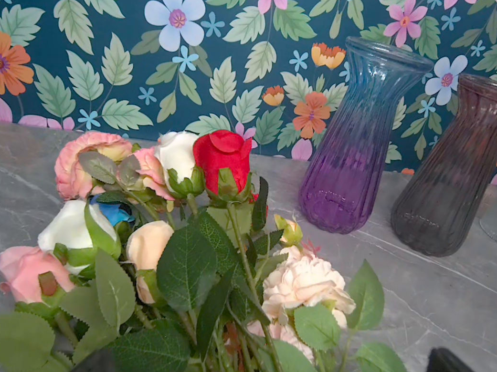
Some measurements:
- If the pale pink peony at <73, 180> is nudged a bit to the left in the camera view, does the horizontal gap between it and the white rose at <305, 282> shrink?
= no
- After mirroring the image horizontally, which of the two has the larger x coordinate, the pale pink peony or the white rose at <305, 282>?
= the pale pink peony
